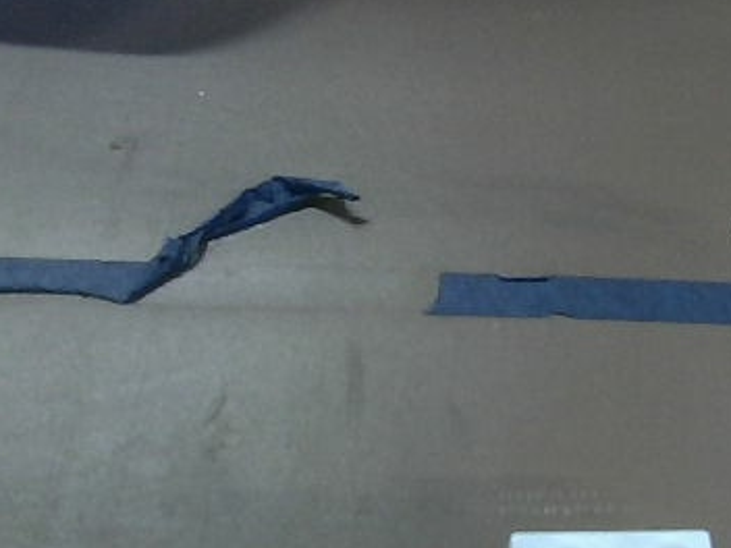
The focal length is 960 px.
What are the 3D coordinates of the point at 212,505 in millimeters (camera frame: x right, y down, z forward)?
(-27, 41, 173)

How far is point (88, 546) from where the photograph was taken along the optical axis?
17.0 centimetres

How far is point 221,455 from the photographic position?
7.00 inches

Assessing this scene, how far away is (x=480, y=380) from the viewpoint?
0.184 meters

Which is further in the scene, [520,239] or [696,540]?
[520,239]

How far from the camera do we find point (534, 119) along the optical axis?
0.220 m

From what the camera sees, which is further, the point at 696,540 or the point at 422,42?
the point at 422,42

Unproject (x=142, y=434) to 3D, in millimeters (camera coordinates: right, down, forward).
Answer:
(-41, 30, 181)

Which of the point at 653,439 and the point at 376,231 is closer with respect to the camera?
the point at 653,439

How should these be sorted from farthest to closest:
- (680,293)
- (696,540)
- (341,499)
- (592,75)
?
(592,75) > (680,293) > (341,499) > (696,540)

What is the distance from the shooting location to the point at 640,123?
219mm

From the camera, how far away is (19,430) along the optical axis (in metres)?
0.183

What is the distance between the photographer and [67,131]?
8.72 inches

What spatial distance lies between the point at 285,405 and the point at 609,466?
62mm

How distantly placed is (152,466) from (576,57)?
13.5cm

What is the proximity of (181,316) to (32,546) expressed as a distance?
0.165ft

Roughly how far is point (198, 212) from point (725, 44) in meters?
0.133

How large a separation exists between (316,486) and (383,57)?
0.353ft

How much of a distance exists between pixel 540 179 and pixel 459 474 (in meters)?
0.072

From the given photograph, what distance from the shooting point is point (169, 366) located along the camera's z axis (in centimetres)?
18.9

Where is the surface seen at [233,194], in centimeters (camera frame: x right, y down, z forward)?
(-2.8, -1.7, 21.1)

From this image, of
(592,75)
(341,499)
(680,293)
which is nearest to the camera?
(341,499)

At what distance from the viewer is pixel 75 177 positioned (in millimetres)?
215
